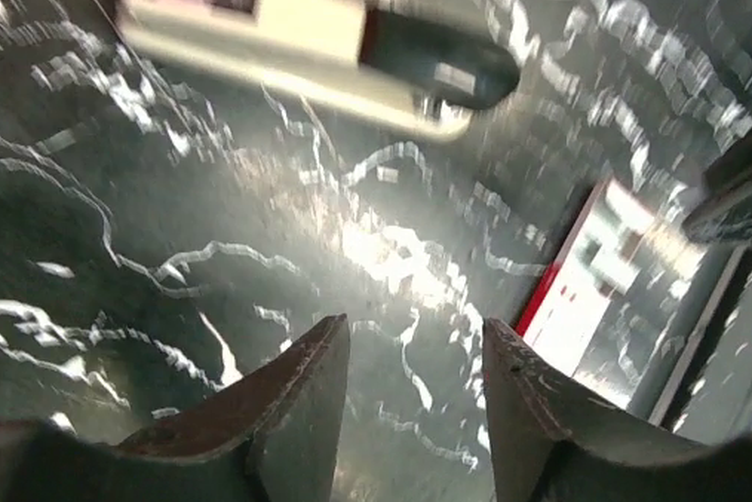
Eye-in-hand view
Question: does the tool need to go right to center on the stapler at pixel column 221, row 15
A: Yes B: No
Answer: B

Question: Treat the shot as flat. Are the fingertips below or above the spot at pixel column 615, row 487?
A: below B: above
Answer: B

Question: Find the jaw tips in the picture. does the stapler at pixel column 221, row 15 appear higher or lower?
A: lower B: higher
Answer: B

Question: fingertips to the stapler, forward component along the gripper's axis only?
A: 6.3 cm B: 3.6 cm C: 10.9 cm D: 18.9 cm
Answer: C

